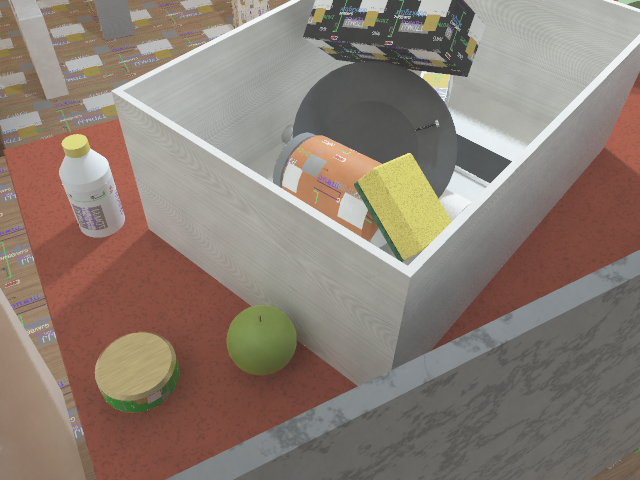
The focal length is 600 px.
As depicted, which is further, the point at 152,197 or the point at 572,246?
the point at 572,246

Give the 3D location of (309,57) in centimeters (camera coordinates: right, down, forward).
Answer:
(-1.6, -27.3, 89.9)

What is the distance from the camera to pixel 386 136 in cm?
78.2

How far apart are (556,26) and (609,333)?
1.718ft

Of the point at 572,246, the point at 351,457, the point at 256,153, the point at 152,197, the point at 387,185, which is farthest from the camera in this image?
the point at 256,153

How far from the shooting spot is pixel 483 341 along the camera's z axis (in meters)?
0.459

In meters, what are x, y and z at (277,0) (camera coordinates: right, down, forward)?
(-0.196, -1.106, 2.771)

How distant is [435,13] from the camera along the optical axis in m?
0.672

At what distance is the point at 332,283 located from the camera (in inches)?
22.79

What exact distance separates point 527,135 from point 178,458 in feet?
2.375

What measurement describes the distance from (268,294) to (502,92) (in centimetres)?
59.2

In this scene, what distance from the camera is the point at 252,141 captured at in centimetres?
89.3

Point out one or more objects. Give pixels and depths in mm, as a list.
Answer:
- sponge [403, 205]: 558 mm
- box [398, 33]: 699 mm

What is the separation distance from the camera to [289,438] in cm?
40.3

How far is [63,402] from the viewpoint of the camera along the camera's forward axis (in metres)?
1.365

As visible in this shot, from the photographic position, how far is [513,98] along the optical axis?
101.8cm

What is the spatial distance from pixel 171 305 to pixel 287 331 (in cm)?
17.6

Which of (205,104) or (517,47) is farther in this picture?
(517,47)
